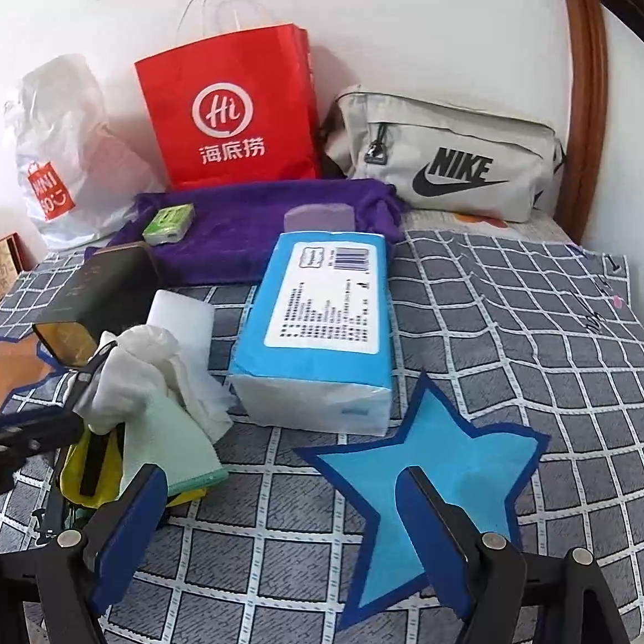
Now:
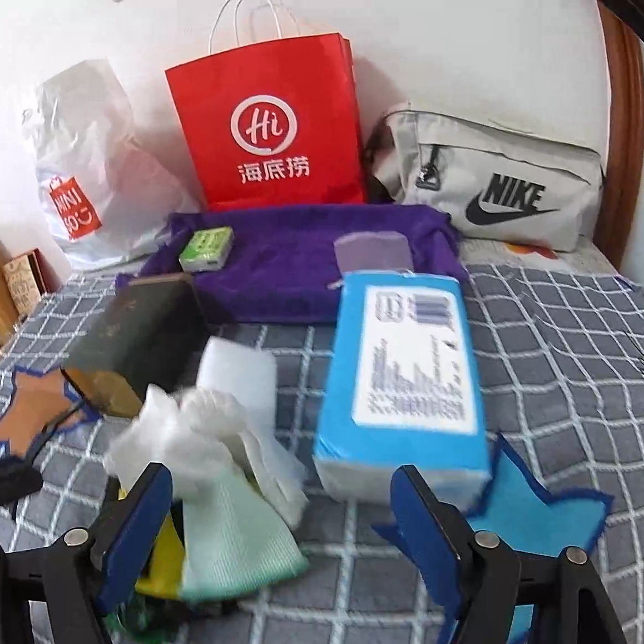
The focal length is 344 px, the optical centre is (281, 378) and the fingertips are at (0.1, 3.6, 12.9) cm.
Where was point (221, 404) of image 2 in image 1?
[157, 336]
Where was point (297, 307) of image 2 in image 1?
[242, 269]
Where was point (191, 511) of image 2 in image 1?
[128, 427]
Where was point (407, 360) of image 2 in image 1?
[320, 297]
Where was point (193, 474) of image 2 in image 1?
[129, 392]
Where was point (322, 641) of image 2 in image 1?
[245, 557]
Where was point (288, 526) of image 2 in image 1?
[210, 440]
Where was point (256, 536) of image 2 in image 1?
[183, 450]
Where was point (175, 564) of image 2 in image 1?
[115, 482]
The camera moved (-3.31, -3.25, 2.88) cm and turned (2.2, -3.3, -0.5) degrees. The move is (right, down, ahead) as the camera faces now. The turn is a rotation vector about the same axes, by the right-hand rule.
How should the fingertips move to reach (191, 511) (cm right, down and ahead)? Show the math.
In image 1: (128, 427)
Lens distortion: too large to triangulate
Depth by eye ≈ 15.4 cm
Right of the camera ≈ -4.4 cm
Down from the camera ≈ 6.5 cm
From the fingertips = (right, down, depth) - fingertips = (-4.4, 6.5, 15.4) - (0.1, 3.6, 12.9) = (-4.5, 2.9, 2.5) cm
Would the fingertips close on that exact spot? no
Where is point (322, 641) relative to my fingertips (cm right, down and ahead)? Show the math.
In image 1: (245, 557)
Lens distortion: too large to triangulate
Depth by eye ≈ 14.0 cm
Right of the camera ≈ 2.2 cm
Down from the camera ≈ 13.8 cm
From the fingertips = (right, down, depth) - fingertips = (2.2, 13.8, 14.0) - (0.1, 3.6, 12.9) = (2.1, 10.2, 1.1) cm
Would the fingertips close on that exact spot? no
